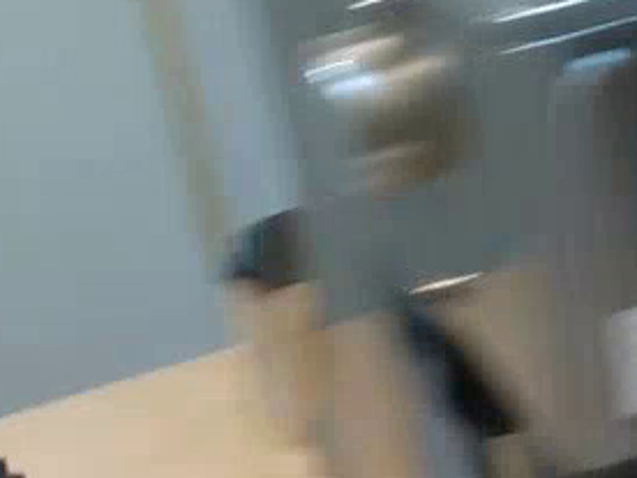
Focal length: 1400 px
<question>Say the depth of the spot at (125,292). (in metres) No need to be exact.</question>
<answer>1.22 m, roughly.</answer>
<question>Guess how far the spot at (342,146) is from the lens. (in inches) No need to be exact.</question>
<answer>About 13 in from the camera.</answer>
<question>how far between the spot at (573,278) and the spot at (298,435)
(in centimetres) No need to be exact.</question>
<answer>That's roughly 41 cm.</answer>
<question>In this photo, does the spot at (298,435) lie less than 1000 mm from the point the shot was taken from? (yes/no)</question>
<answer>yes</answer>
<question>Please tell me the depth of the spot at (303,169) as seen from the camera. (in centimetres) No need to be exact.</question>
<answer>It's about 47 cm away.</answer>
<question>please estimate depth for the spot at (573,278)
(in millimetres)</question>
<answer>About 260 mm from the camera.</answer>
